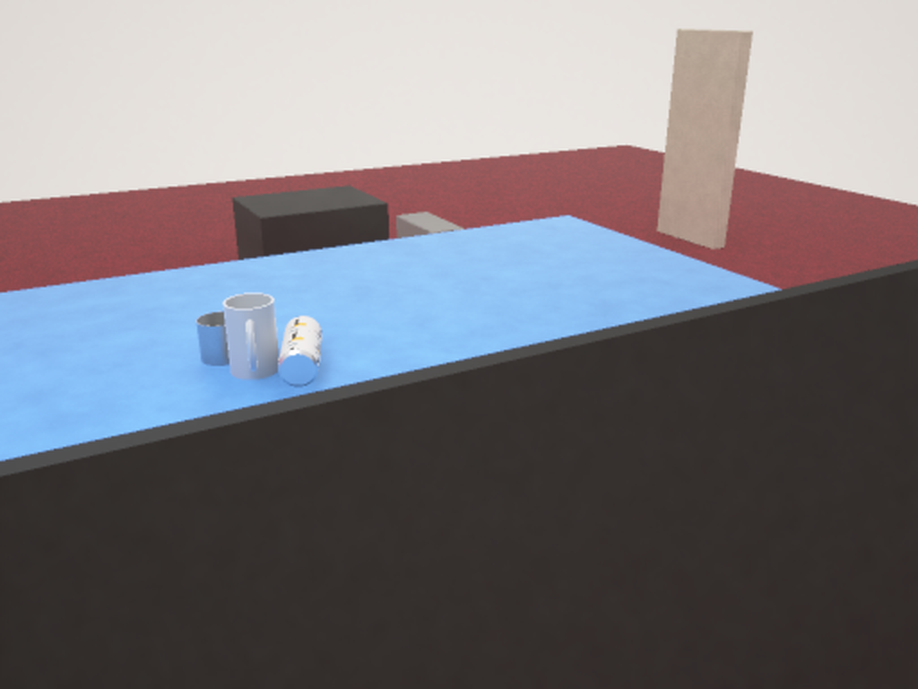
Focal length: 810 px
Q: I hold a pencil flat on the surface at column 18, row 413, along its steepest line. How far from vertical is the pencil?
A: 90°.
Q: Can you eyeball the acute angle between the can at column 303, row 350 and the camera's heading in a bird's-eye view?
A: 7°.
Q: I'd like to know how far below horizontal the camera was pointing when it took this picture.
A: 22°.
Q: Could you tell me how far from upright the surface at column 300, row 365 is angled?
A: 1°.
